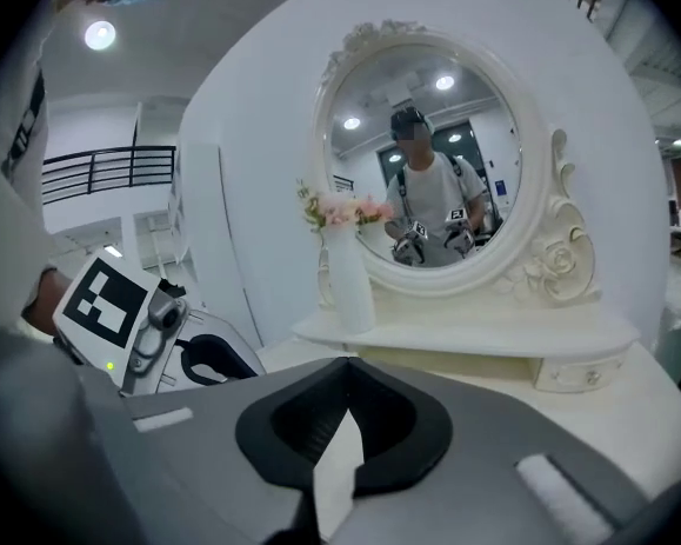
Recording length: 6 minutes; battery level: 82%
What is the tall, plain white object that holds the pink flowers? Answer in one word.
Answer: Vase
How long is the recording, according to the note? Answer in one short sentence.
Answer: The recording is 6 minutes long.
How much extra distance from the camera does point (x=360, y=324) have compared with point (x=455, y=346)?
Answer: 130 millimeters
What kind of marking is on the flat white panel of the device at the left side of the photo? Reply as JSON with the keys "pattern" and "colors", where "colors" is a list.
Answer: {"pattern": "square blocky marker", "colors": ["black", "white"]}
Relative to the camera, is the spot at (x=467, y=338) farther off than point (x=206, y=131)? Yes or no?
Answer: No
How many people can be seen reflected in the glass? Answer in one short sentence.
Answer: One person can be seen in the reflection.
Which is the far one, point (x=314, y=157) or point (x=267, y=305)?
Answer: Point (x=267, y=305)
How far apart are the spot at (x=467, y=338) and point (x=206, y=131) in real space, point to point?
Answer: 1930 millimeters
